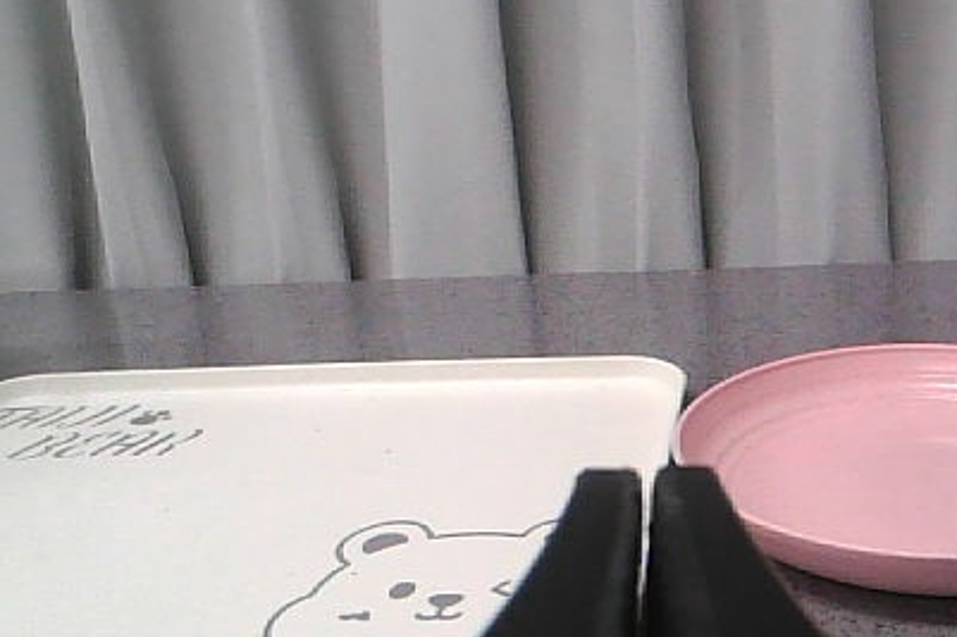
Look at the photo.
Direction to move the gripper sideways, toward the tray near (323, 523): left.
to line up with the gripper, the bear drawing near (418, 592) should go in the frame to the right.
